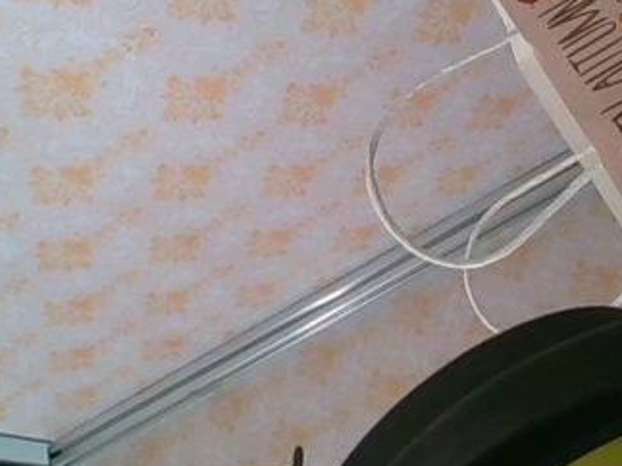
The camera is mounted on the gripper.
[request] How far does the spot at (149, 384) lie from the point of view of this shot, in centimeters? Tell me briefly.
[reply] The spot at (149, 384) sits 89.9 centimeters from the camera.
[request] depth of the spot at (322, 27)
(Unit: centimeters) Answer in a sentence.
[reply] The camera is separated from the spot at (322, 27) by 53.4 centimeters.
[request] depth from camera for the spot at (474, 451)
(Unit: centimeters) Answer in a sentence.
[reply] The spot at (474, 451) appears at a camera distance of 7.0 centimeters.
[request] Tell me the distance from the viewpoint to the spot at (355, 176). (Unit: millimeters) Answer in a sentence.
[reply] The distance from the camera to the spot at (355, 176) is 695 millimeters.
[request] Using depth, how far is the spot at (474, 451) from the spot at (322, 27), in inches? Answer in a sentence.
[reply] The distance of the spot at (474, 451) from the spot at (322, 27) is about 19.4 inches.
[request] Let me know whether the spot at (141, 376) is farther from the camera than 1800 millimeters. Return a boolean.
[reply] False
